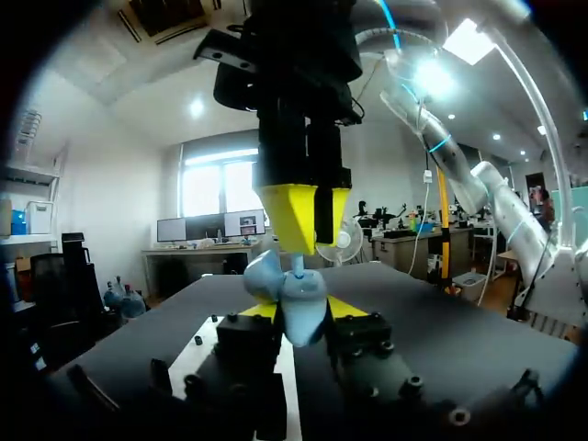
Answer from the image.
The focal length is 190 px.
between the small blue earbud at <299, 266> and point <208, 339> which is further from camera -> point <208, 339>
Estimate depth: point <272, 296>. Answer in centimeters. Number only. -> 10.1
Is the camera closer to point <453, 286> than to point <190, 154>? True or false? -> True
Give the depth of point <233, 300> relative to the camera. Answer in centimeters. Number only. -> 42.0
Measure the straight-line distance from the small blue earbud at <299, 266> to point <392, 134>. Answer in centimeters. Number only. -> 349.8
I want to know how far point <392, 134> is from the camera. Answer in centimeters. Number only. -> 281.6
